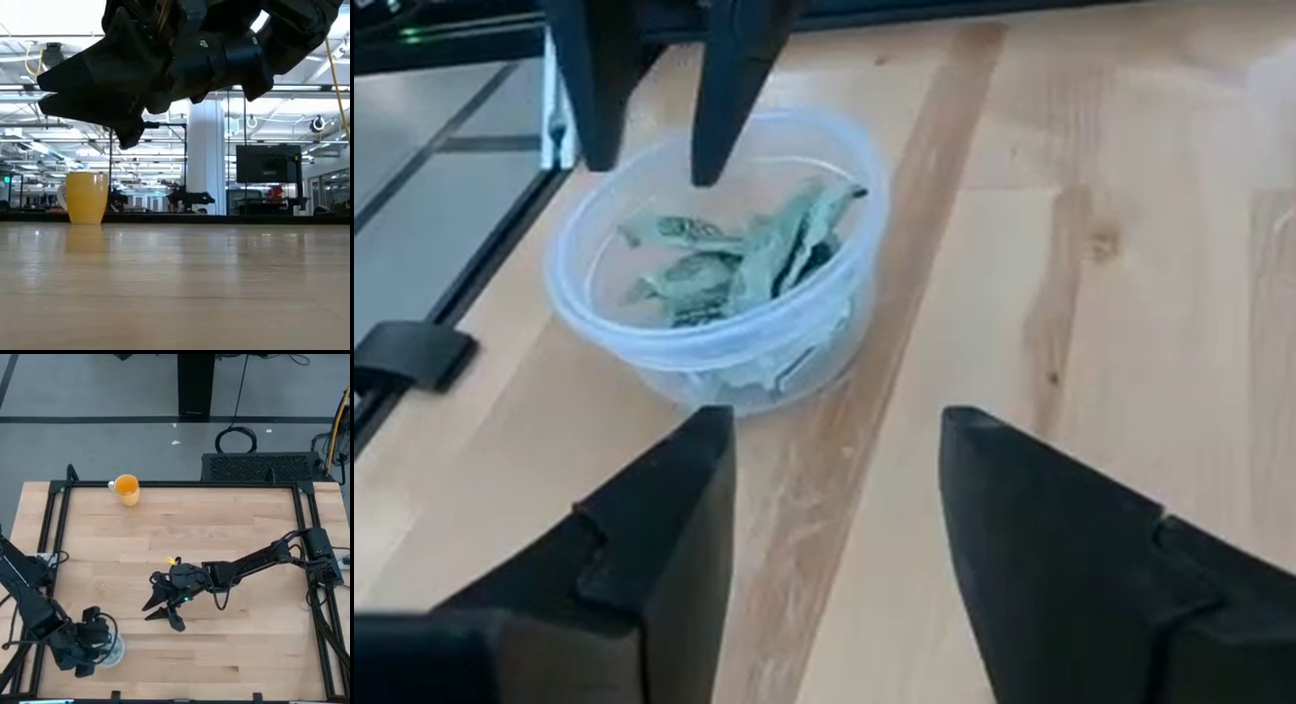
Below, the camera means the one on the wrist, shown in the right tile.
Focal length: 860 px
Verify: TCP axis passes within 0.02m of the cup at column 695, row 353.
no
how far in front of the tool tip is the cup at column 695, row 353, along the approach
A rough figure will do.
Approximately 11cm.
